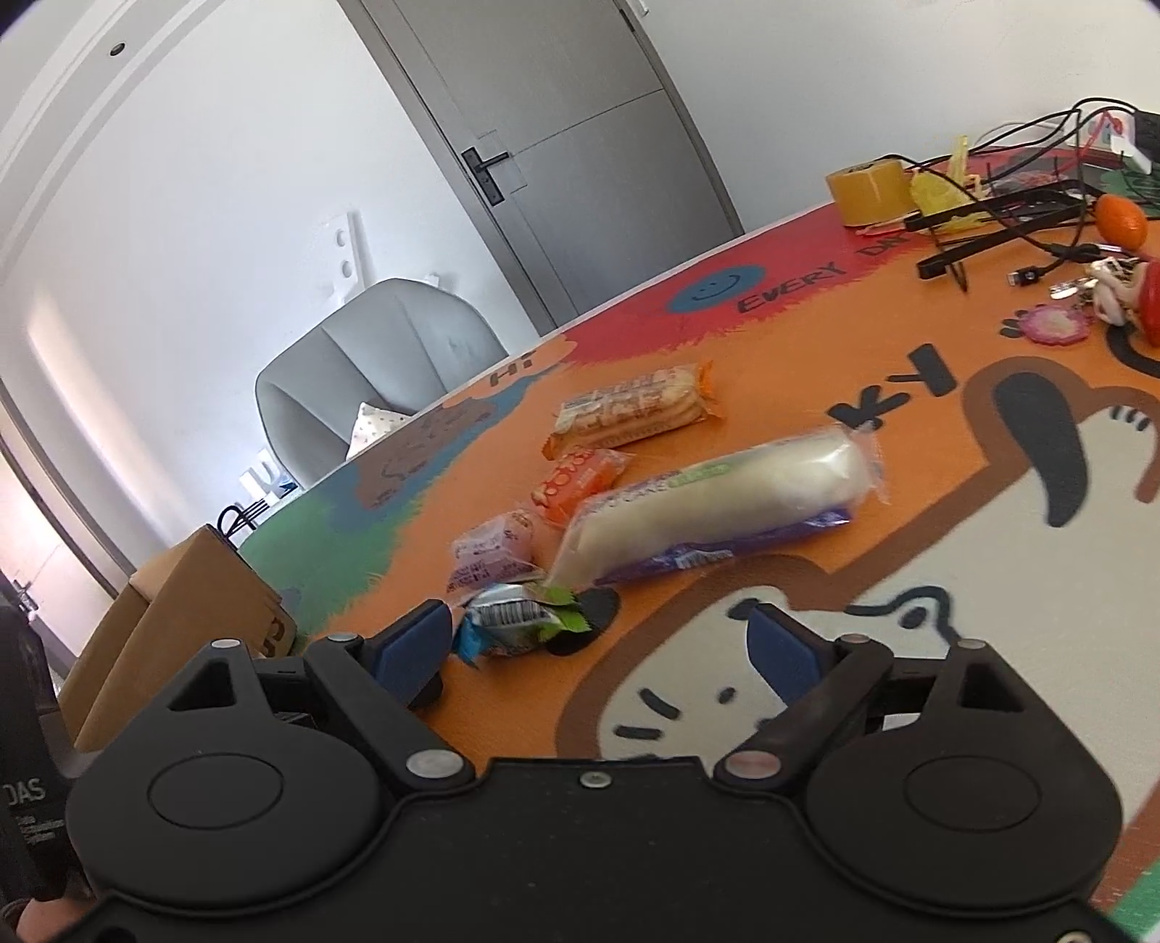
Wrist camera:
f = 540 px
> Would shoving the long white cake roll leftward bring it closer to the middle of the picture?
yes
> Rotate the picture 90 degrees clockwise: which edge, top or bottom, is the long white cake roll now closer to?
bottom
